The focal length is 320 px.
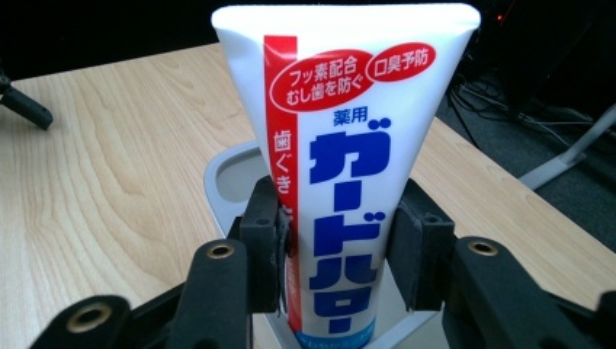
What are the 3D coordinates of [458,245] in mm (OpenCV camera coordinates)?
(34, 15, 70)

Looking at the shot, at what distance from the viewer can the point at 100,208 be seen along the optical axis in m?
0.261

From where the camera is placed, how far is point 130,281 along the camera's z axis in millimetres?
227

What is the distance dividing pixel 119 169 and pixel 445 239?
299 mm

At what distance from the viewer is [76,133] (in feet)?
1.025

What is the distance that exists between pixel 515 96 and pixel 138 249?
185.9cm

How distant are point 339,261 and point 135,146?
0.955 ft

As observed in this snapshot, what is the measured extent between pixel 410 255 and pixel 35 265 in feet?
0.887

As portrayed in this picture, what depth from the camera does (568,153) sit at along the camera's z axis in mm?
1375

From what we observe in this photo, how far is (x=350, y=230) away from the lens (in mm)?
82

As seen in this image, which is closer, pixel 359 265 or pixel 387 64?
pixel 387 64

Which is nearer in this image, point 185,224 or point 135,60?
point 185,224

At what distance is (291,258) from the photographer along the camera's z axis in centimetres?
8.8

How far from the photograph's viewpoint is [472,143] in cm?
146.4

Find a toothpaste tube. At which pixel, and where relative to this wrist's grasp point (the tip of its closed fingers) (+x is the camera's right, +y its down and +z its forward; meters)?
(342, 181), offset (-0.001, -0.007, -0.037)

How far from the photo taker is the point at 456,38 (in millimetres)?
62

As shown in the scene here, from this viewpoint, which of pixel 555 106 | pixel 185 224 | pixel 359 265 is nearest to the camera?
pixel 359 265

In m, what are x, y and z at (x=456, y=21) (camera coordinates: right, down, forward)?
(0.029, -0.030, 0.061)
